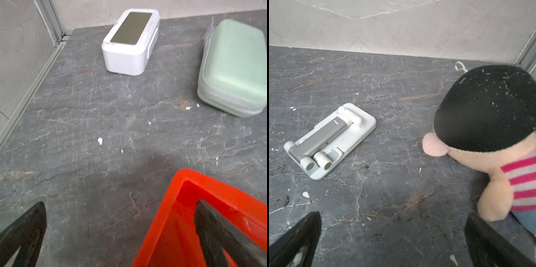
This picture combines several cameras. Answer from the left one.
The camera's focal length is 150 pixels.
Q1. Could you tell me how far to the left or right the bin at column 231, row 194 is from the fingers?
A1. 71 mm right

